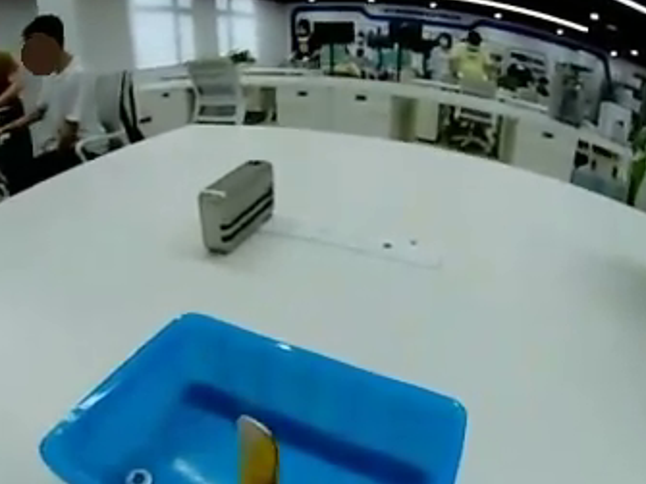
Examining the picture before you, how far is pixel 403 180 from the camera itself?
2.130ft

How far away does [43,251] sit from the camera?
1.313 feet

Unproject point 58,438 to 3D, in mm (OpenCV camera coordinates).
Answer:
(-116, 85, 137)

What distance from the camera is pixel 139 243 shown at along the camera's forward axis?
1.367ft

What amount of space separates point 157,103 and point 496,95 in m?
3.060

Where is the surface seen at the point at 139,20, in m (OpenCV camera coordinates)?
(-1.962, -2.705, 3.921)

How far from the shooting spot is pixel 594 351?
0.967 ft

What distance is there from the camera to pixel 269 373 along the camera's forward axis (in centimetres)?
20.9

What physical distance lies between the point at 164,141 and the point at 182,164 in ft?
0.822

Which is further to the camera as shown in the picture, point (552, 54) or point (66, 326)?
point (552, 54)

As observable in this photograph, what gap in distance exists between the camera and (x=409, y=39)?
13.710ft

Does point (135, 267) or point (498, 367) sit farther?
point (135, 267)

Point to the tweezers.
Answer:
(253, 469)

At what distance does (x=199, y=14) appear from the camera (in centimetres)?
464.4

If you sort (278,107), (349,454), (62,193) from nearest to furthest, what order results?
1. (349,454)
2. (62,193)
3. (278,107)

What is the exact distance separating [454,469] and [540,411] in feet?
0.443

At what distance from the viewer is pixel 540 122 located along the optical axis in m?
2.008

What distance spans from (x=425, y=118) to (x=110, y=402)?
396.7 centimetres
